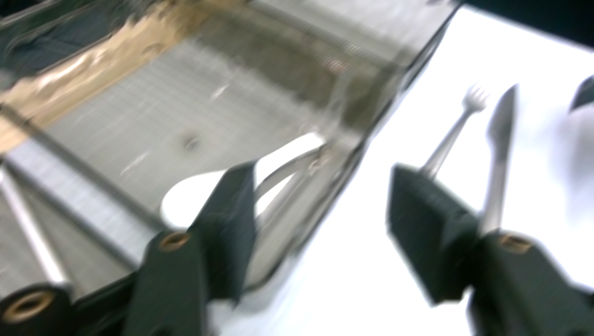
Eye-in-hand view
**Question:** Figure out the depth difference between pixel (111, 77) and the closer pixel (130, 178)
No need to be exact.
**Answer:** 5 centimetres.

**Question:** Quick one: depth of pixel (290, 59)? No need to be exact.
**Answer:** 24 centimetres.

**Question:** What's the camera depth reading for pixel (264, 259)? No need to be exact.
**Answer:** 21 centimetres.

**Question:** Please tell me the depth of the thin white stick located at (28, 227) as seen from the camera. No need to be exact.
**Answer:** 21 centimetres.

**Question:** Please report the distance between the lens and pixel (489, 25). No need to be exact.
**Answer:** 39 centimetres.

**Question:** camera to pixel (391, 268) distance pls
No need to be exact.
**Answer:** 22 centimetres.

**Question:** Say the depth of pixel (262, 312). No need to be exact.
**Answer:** 19 centimetres.

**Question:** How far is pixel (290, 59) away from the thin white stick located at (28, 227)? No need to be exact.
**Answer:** 22 centimetres.

